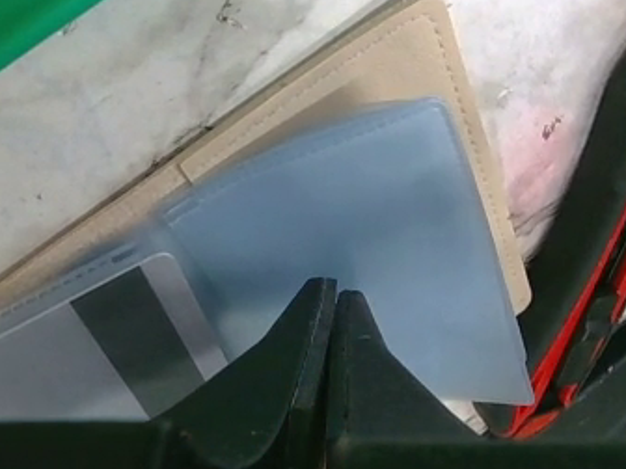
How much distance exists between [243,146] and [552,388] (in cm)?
13.2

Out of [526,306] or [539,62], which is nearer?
[539,62]

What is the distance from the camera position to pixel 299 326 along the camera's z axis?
0.116m

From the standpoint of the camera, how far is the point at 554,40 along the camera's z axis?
0.534 feet

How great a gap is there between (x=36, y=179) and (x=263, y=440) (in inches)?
2.70

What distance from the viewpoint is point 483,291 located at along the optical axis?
6.43 inches

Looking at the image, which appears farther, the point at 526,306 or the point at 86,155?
the point at 526,306

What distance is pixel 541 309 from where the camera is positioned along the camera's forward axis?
7.88 inches

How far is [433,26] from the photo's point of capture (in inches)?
5.44

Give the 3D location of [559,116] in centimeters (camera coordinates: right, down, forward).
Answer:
(6.2, -3.0, 17.8)

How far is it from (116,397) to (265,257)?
0.038 meters

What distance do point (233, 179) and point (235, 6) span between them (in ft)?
0.100

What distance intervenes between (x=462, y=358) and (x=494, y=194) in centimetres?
4.1

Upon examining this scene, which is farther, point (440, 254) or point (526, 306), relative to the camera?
point (526, 306)

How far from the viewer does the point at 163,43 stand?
11.9 cm

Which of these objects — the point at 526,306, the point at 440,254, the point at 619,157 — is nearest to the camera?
the point at 440,254

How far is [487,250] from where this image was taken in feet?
0.516

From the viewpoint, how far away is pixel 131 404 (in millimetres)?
144

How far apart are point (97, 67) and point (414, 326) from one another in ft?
0.295

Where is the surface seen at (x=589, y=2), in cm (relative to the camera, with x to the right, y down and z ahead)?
(6.4, -5.3, 16.2)

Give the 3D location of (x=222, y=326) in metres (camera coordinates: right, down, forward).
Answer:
(-0.018, 0.018, 0.148)

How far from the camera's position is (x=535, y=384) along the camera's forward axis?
0.209 metres

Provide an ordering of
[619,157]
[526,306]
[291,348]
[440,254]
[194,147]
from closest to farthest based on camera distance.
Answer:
[291,348]
[194,147]
[440,254]
[619,157]
[526,306]
